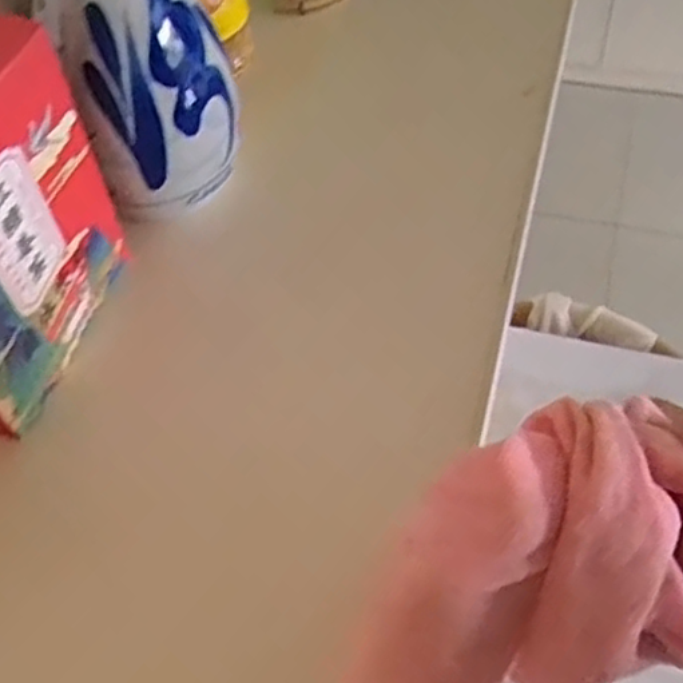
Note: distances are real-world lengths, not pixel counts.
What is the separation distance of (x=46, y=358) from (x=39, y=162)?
8.6 centimetres

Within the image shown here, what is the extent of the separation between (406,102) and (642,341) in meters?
0.56

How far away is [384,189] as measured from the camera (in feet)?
3.08

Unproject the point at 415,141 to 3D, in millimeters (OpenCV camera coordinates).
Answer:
(76, -207, 886)

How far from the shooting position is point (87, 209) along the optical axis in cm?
39.2

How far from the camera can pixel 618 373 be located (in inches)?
45.26

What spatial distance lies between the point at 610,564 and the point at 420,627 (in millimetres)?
54

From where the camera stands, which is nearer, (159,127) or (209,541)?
(159,127)

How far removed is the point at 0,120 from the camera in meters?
0.32

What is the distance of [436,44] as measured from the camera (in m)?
0.78

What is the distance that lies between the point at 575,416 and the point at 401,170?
2.314 feet

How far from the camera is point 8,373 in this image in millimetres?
353

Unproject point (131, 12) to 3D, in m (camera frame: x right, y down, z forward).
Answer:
(-0.088, -0.138, 0.355)

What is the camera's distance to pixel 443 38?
767mm

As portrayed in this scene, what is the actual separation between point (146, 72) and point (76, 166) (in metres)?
0.05

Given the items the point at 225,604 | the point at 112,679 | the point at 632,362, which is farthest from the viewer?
the point at 632,362

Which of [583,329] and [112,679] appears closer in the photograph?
[112,679]

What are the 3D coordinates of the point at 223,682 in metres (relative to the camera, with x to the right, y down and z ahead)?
(-0.062, 0.178, 0.467)

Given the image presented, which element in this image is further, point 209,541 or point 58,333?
point 209,541

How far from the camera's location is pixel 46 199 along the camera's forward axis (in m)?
0.36

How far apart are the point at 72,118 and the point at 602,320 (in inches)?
39.02

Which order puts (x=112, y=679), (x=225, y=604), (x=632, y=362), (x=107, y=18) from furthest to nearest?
(x=632, y=362), (x=225, y=604), (x=112, y=679), (x=107, y=18)

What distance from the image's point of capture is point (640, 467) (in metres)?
0.23
